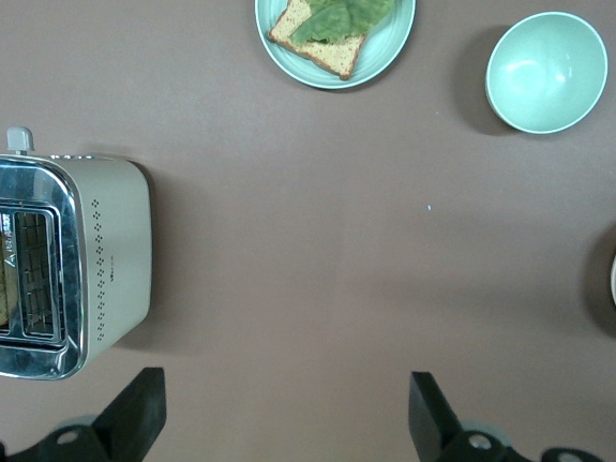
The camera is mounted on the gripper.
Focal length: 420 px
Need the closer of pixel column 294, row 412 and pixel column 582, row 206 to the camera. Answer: pixel column 582, row 206
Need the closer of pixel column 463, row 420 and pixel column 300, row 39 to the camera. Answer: pixel column 300, row 39
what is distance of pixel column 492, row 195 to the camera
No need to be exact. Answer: 22 inches
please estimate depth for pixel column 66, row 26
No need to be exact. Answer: 23 inches
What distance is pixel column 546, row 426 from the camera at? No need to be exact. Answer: 24 inches
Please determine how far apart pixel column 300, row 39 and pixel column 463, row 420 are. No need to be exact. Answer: 23 inches
